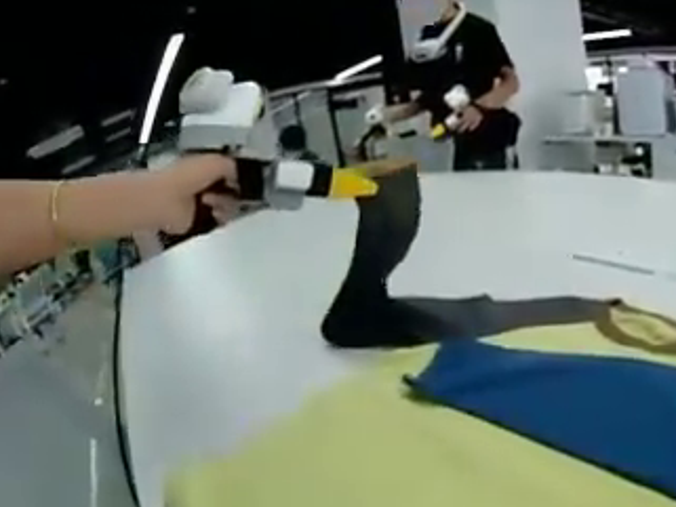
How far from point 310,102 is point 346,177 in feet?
18.225

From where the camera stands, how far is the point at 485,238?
0.701 meters

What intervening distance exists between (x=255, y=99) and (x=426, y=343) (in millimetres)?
271

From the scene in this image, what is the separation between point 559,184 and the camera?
1.019 metres

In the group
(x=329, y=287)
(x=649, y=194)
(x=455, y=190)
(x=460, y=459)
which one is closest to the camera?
(x=460, y=459)

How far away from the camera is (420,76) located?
5.363 ft

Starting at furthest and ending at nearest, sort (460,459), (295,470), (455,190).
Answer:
1. (455,190)
2. (295,470)
3. (460,459)

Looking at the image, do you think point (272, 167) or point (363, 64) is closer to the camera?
point (272, 167)

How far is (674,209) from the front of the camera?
2.131 ft

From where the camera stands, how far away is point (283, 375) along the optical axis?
17.19 inches

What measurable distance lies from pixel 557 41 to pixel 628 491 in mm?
3337

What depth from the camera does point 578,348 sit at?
320 millimetres

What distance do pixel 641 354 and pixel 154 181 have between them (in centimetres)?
41.5

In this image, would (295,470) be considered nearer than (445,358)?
Yes

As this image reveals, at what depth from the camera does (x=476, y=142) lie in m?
1.560

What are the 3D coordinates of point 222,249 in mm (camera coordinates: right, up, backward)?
(-346, 24, -1299)

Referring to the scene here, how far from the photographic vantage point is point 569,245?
0.581m

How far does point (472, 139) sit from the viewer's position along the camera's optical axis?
1.559 m

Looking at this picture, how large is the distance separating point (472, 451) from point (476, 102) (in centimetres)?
142.0

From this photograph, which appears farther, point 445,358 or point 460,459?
point 445,358

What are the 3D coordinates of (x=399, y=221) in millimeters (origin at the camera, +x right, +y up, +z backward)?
(55, 29, -412)

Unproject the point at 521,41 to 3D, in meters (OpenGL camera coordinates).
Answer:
(1.074, 1.488, -2.595)

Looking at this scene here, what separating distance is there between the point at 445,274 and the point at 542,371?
28.7 cm
